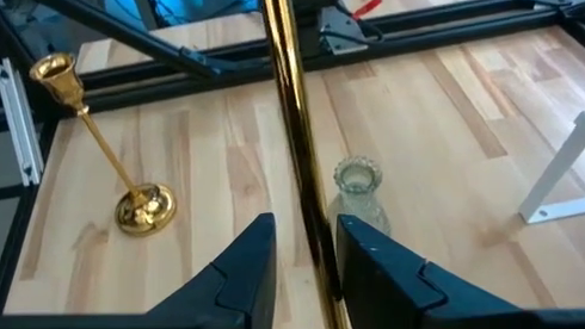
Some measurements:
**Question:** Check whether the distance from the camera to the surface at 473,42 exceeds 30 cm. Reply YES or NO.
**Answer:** YES.

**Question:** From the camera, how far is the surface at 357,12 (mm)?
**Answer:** Seen from the camera, the surface at 357,12 lies at a depth of 532 mm.

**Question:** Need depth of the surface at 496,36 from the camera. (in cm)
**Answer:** The depth of the surface at 496,36 is 56.2 cm.

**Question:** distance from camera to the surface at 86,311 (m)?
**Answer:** From the lens, the surface at 86,311 is about 0.357 m away.

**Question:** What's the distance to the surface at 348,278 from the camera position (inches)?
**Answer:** The camera sees the surface at 348,278 at a depth of 3.7 in.

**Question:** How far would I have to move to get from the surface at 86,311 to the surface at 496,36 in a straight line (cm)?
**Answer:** distance from the surface at 86,311 to the surface at 496,36 is roughly 61.9 cm

